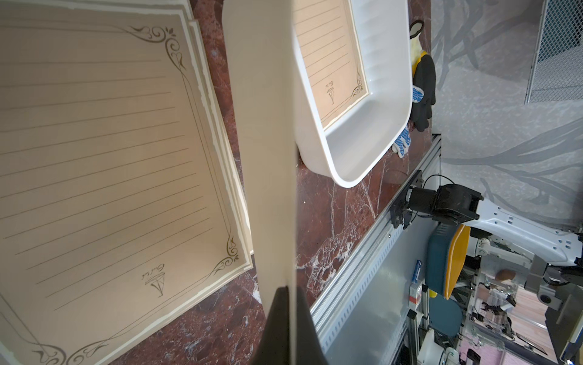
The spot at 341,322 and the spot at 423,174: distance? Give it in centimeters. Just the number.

50.4

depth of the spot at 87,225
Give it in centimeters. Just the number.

15.9

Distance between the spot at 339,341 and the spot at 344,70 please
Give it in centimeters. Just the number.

51.2

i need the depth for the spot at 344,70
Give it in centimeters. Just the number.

33.1

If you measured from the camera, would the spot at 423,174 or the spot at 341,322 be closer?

spot at 341,322

